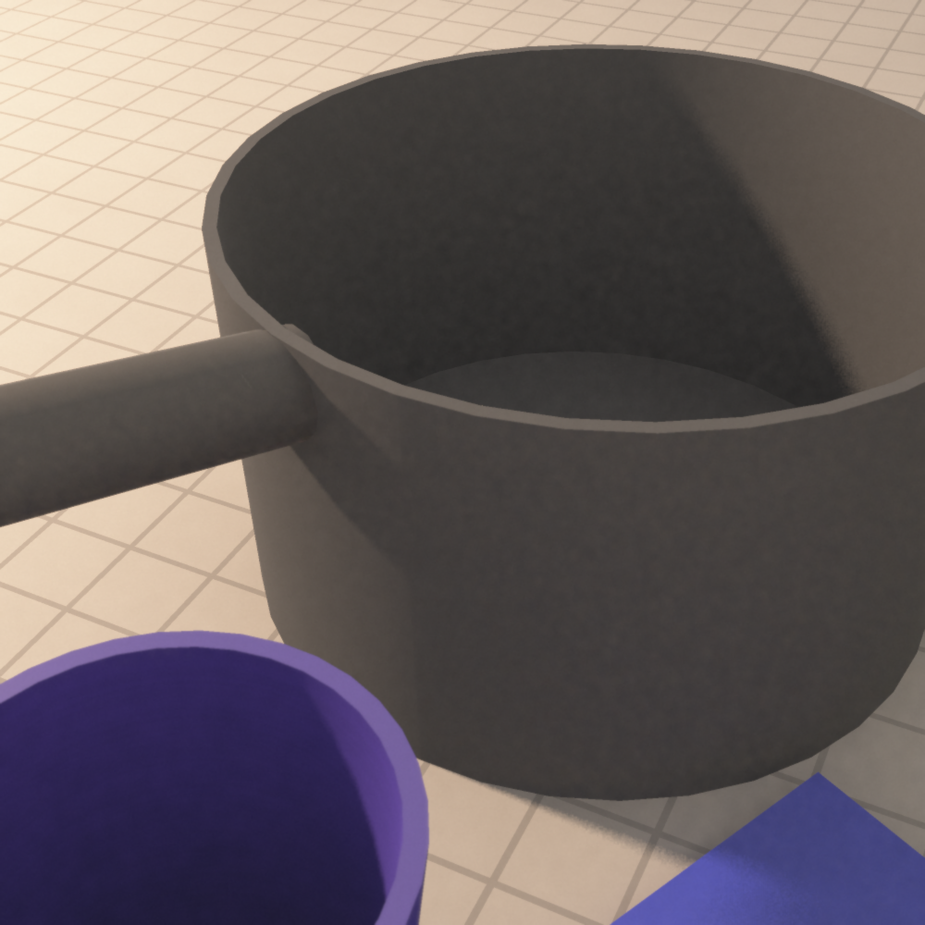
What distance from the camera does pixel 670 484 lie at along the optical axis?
221mm

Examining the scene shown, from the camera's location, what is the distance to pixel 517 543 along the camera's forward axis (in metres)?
0.234

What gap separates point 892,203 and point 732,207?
48 millimetres

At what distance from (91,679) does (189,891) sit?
0.044 metres

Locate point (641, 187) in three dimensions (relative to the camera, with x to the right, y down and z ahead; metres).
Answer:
(0.049, -0.075, 0.367)

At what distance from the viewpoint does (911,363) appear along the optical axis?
1.080ft

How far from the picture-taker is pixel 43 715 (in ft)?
0.572

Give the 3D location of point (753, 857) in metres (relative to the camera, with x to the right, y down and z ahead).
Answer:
(0.055, 0.075, 0.255)

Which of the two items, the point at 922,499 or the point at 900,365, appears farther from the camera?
the point at 900,365

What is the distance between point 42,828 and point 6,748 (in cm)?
1.6

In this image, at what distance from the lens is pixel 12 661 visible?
307 millimetres

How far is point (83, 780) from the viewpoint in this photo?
183 millimetres

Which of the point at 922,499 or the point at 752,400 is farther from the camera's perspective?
the point at 752,400

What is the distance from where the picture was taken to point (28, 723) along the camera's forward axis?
0.568 ft

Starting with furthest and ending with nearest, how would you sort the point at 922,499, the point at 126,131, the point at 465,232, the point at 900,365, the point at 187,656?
the point at 126,131
the point at 465,232
the point at 900,365
the point at 922,499
the point at 187,656

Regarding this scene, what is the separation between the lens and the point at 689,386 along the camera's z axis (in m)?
0.385

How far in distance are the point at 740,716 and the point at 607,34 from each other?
1.419 feet
